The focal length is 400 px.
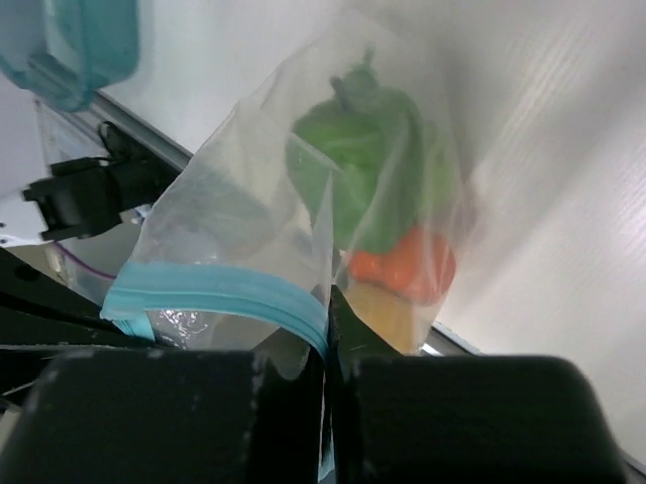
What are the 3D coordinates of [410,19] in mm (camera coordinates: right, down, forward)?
(61, -167, 290)

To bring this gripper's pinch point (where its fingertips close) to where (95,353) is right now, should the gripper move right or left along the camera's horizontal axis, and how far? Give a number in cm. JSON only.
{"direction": "left", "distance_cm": 2.0}

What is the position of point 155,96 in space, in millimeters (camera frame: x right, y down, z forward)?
(-214, -186, 487)

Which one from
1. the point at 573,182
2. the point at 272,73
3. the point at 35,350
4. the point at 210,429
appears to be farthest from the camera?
the point at 272,73

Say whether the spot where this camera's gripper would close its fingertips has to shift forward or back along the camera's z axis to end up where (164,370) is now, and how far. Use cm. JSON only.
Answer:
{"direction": "back", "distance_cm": 11.5}

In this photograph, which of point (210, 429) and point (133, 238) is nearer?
point (210, 429)

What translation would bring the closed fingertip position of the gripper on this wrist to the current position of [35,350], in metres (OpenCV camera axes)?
(-0.143, 0.035, 0.043)

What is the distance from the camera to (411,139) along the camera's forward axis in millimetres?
300

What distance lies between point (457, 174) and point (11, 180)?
773 millimetres

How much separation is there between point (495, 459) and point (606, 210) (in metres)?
0.30

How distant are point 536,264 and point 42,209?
0.49m

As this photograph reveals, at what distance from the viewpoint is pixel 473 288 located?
35.1 cm

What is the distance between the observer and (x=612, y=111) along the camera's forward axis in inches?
9.68

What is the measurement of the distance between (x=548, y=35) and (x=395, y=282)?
0.616 feet

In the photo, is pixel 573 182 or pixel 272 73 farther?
pixel 272 73

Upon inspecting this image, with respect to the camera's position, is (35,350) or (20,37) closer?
(35,350)

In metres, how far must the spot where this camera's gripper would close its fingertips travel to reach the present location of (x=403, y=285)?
0.14

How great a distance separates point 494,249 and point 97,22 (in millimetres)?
458

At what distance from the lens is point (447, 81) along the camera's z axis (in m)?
0.29

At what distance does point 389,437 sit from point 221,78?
44.6 centimetres

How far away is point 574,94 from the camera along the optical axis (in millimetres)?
253

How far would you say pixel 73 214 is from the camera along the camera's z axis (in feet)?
1.45

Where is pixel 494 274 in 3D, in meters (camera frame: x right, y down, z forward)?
(0.141, 0.025, 0.334)

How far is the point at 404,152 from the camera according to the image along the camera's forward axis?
0.30m

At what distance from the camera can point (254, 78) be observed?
390 mm

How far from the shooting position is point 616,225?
270 mm

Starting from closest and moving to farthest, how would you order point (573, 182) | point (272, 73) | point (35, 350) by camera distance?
point (35, 350)
point (573, 182)
point (272, 73)
